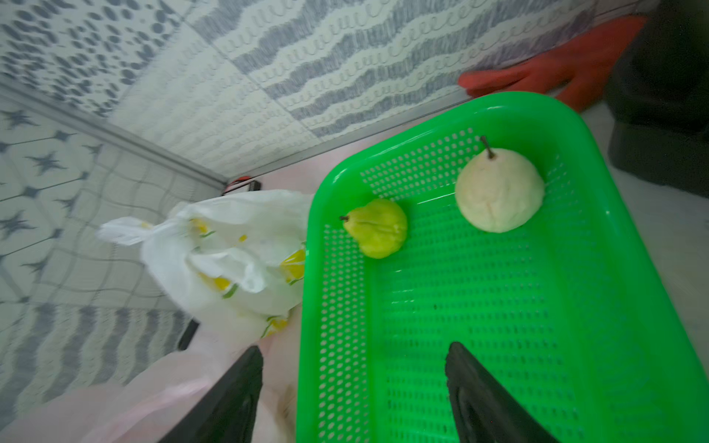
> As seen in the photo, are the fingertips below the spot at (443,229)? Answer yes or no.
Yes.
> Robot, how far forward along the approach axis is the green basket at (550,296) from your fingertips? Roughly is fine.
0.11 m.
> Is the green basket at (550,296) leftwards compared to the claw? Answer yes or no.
No.
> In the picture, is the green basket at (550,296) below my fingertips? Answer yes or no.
No.
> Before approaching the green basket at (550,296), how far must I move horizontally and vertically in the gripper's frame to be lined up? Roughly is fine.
Right 0.18 m and down 0.07 m.
